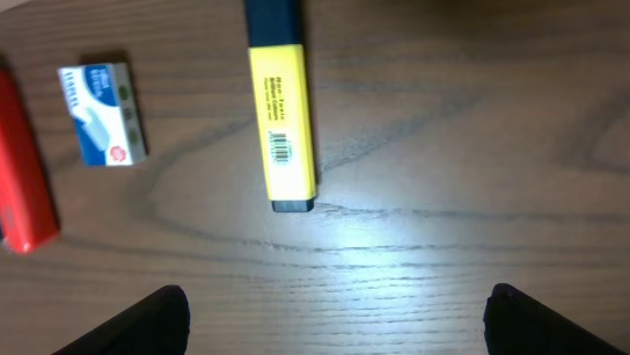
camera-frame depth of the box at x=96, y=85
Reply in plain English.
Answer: From the lens, the box at x=96, y=85 is about 18.4 cm away.
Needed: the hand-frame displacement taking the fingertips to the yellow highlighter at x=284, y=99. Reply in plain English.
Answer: Relative to the gripper's fingertips, the yellow highlighter at x=284, y=99 is positioned 2.3 cm to the left, 3.2 cm up and 10.1 cm forward.
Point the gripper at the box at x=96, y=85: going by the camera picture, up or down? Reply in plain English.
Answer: To aim directly at the box at x=96, y=85, the end effector must shift, in its own camera frame, up.
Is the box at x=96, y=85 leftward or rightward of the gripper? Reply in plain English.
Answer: To reach the box at x=96, y=85, the hand has to go left.
